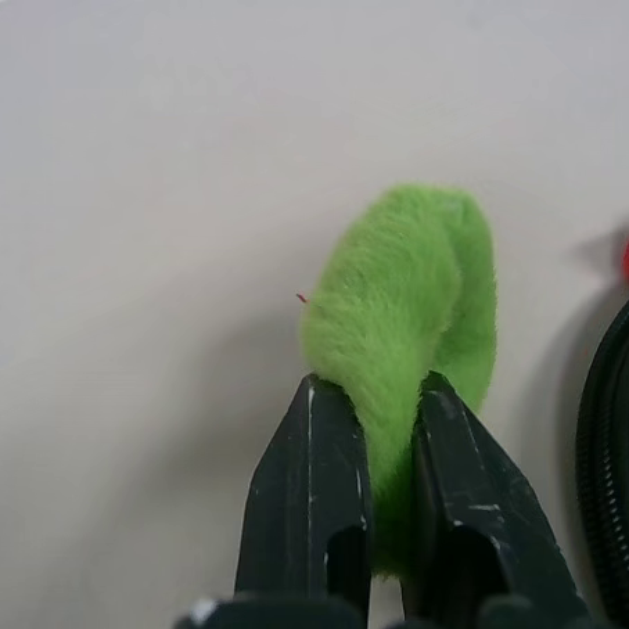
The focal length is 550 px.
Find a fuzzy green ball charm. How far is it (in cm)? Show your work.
Location: (412, 306)
Endpoints: (399, 186), (399, 575)
Span in pixels = 575 - 186 = 389 px
Actual span: about 6.1 cm
Depth = focal length * actual span / span in pixels = 550 * 6.1 / 389 = 8.6 cm
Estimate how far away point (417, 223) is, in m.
0.09
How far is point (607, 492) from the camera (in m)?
0.12
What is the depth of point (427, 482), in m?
0.07
